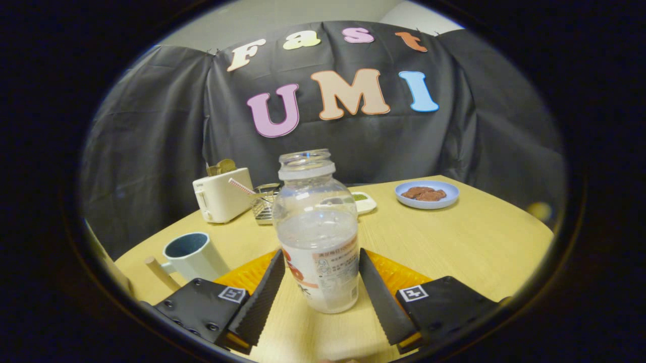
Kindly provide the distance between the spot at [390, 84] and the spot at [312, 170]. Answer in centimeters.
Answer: 81.8 cm
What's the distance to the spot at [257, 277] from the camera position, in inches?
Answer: 3.6 in
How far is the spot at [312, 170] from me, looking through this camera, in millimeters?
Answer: 101 mm
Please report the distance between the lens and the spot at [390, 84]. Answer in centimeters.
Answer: 60.8 cm
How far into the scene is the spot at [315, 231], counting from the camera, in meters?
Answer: 0.100 m
